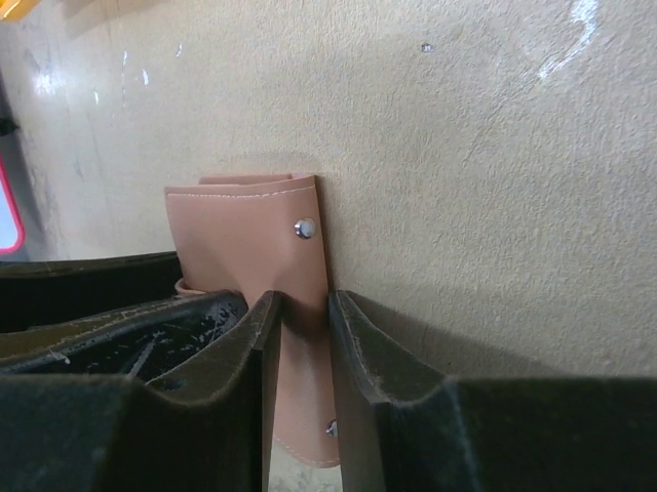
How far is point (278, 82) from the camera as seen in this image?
5.65 inches

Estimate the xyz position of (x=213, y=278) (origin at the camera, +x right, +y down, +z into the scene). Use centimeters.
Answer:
(-4.6, 1.3, 17.7)

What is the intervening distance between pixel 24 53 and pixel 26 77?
2.2cm

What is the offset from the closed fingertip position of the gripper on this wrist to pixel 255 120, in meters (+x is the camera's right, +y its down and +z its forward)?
(-0.018, -0.062, 0.008)

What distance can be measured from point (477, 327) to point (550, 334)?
0.018 m

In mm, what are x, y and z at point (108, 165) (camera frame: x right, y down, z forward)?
(-138, -51, 274)

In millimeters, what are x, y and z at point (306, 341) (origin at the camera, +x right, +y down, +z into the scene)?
(-8, 33, 154)

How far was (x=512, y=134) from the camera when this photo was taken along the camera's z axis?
97mm

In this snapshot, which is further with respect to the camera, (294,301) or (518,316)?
(294,301)

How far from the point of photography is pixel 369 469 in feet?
0.245

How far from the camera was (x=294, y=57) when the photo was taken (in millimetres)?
136

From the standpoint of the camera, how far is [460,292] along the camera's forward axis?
0.385ft

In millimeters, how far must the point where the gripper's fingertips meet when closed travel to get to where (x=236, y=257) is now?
31

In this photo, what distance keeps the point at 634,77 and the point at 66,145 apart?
0.353 metres

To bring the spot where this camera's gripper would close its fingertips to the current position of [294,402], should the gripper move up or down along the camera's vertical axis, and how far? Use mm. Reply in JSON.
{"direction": "down", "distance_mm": 43}

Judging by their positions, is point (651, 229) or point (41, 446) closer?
point (41, 446)

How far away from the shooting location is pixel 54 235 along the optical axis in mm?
438

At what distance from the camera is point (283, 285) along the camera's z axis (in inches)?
5.84

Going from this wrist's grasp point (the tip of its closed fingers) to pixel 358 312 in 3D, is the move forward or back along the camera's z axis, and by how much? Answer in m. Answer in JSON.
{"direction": "back", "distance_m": 0.029}

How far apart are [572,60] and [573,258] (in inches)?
1.54

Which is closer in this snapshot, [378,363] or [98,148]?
[378,363]

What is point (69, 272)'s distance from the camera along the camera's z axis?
16.5 cm

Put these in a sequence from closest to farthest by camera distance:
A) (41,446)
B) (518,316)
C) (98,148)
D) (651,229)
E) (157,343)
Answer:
(41,446) < (651,229) < (518,316) < (157,343) < (98,148)

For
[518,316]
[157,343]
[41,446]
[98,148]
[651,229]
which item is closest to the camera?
[41,446]

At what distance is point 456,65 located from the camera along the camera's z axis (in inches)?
3.99

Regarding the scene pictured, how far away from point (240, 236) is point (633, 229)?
112 mm
